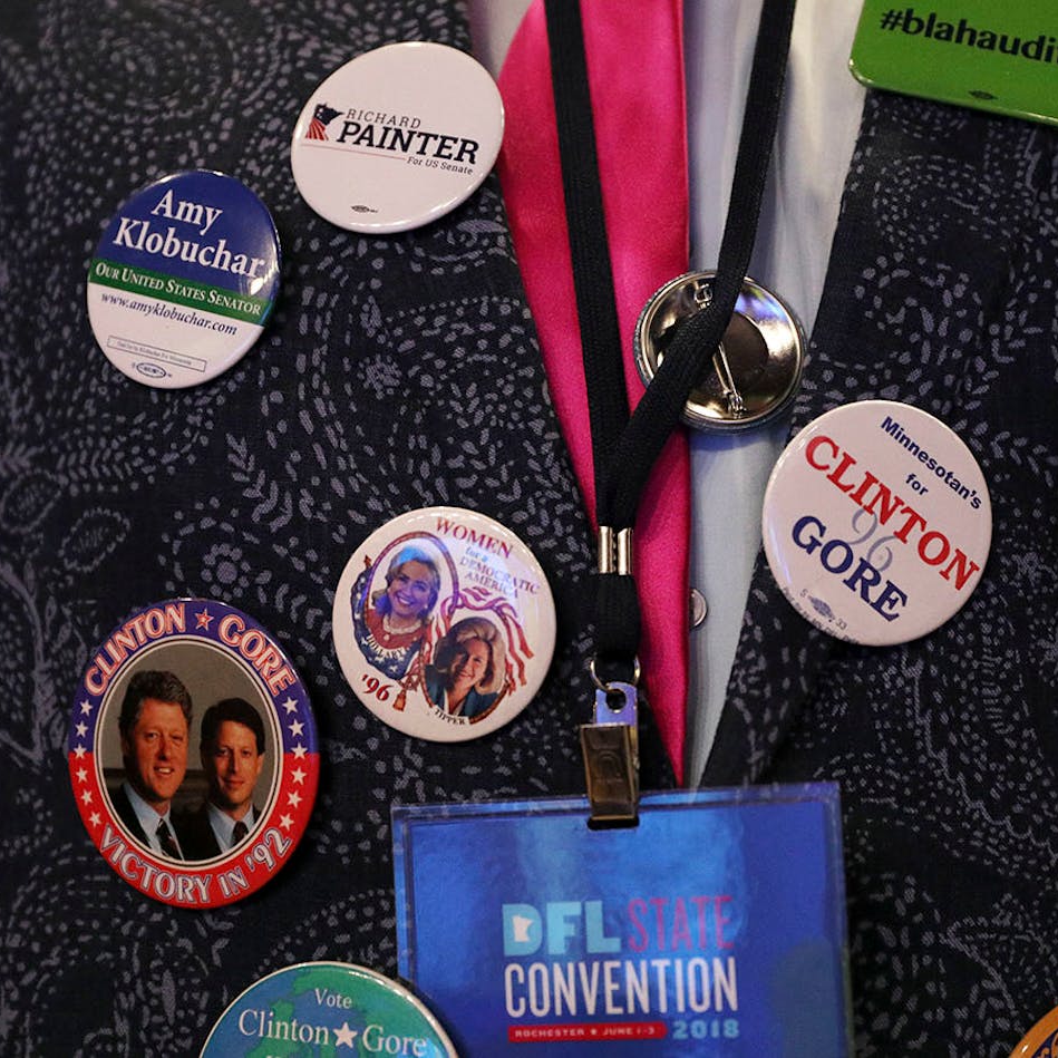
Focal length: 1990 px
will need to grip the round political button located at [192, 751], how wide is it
6.3 centimetres
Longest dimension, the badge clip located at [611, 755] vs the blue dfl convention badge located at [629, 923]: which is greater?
The blue dfl convention badge
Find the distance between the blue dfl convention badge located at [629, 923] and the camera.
48.3 centimetres
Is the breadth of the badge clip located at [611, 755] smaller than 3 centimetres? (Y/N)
Y
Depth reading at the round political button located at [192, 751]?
50.5 centimetres
